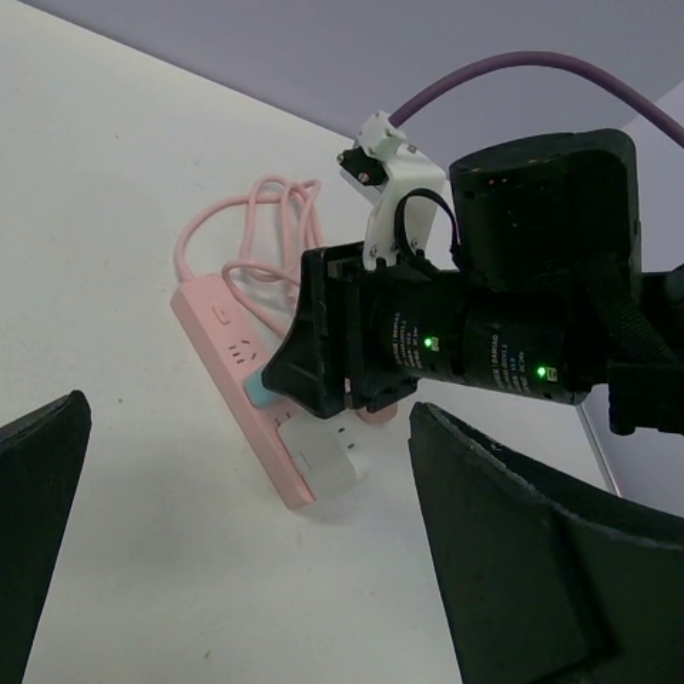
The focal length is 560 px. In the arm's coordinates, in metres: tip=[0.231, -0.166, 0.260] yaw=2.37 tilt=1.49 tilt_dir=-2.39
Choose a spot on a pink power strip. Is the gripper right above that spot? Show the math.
Pink power strip: pixel (210, 314)
Spot straight below the gripper: (36, 577)
Offset right in the picture ≈ 0.078 m
Offset up in the picture ≈ 0.205 m
Picture right, in the arm's axes = (cos(yaw), sin(yaw)) = (cos(2.37), sin(2.37)) = (-0.717, 0.697)
Picture up, in the arm's axes = (-sin(yaw), cos(yaw)) = (-0.697, -0.717)
Move = offset right × picture right + offset up × picture up = 0.078 × (-0.717, 0.697) + 0.205 × (-0.697, -0.717) = (-0.199, -0.093) m
Target = tip + move = (0.231, -0.166) + (-0.199, -0.093) = (0.032, -0.259) m
Length of the move = √((-0.199)² + (-0.093)²) = 0.220 m
Lined up (within 0.02 m)? 0.220 ≥ 0.02, so no
